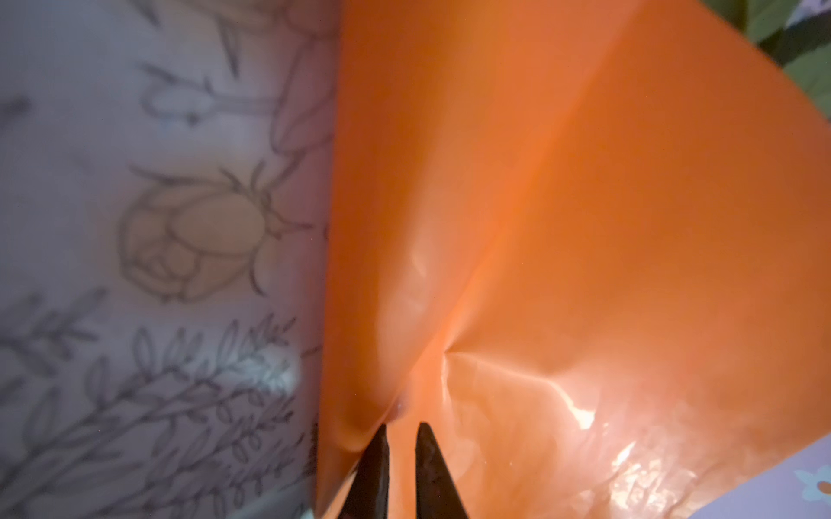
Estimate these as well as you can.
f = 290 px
Is the gripper more to the left than the paper located at (169, 103) is? no
To point my fingers straight at the paper located at (169, 103), up or down in my image? up
